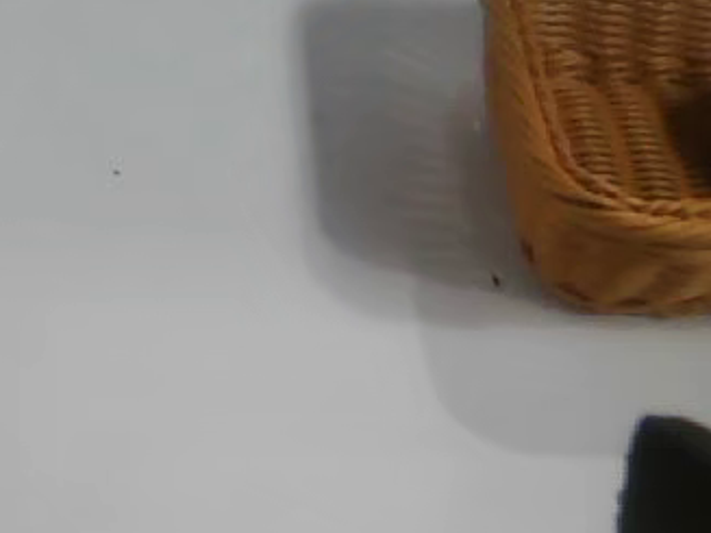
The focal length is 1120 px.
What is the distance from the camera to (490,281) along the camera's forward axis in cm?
47.3

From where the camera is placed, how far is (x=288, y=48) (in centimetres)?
54.4

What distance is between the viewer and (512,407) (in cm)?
43.6

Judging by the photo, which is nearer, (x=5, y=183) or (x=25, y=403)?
(x=25, y=403)

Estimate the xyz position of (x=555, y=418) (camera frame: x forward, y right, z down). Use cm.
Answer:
(43.6, 7.5, 5.8)

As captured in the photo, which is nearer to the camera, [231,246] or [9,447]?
[9,447]

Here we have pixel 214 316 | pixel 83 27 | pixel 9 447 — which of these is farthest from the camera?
pixel 83 27

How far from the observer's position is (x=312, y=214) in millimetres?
481

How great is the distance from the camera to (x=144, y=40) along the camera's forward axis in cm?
53.3

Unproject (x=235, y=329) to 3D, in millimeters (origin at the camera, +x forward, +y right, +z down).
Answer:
(436, -47, 25)

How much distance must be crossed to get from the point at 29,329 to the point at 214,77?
0.541ft

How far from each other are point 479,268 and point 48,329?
7.04 inches

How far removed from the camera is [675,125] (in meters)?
0.534

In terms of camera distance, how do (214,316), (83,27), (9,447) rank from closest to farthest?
1. (9,447)
2. (214,316)
3. (83,27)

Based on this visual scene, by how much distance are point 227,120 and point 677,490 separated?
1.357ft

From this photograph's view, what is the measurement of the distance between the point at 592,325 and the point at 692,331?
41mm

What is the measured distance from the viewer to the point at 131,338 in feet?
1.396

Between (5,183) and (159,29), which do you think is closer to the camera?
(5,183)

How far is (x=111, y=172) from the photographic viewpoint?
477mm

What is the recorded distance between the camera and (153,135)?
0.494m

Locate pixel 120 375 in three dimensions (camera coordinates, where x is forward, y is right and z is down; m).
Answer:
(0.414, -0.088, 0.041)

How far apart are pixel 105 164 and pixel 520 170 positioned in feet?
0.590

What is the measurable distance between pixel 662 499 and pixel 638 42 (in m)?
0.462
